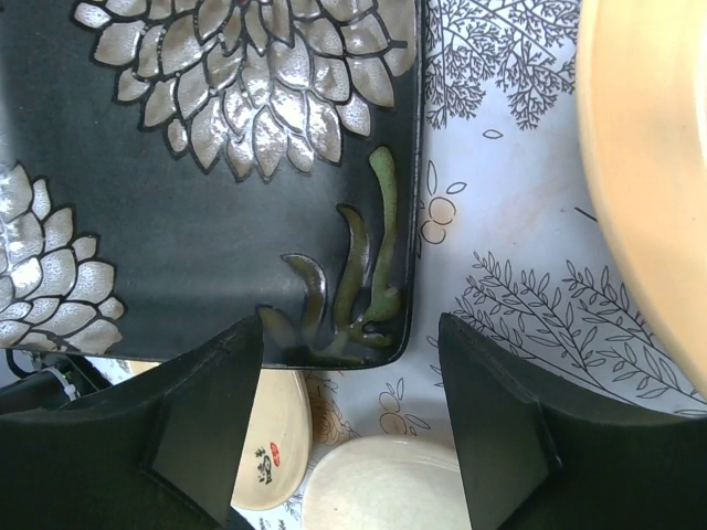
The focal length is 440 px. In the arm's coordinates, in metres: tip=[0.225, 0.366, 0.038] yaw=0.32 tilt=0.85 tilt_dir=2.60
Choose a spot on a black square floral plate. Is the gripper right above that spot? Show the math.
Black square floral plate: at (210, 166)
Going straight down, the gripper lands at: (362, 319)
Offset right in the image ≈ -0.058 m
Offset up in the image ≈ 0.053 m
Image right, in the arm's axes = (cos(yaw), sin(yaw)) = (cos(0.32), sin(0.32)) = (0.949, 0.315)
Image up, in the arm's axes = (-sin(yaw), cos(yaw)) = (-0.315, 0.949)
Move = offset right × image right + offset up × image up = -0.058 × (0.949, 0.315) + 0.053 × (-0.315, 0.949) = (-0.072, 0.032) m
Target = tip + move = (0.225, 0.366) + (-0.072, 0.032) = (0.153, 0.398) m
Length of the move = √((-0.072)² + 0.032²) = 0.079 m
Lined up (within 0.02 m)? 0.079 ≥ 0.02, so no
